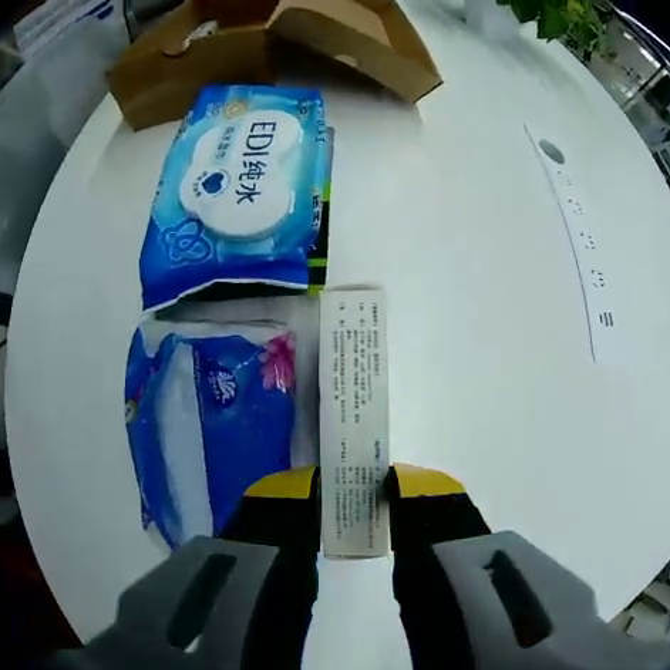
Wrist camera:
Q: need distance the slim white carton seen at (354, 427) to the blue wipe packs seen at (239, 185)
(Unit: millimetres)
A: about 147 mm
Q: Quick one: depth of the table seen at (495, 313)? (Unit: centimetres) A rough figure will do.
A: about 20 cm
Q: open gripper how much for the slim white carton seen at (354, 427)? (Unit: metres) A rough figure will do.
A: about 0.03 m
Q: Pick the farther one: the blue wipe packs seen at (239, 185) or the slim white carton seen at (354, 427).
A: the blue wipe packs
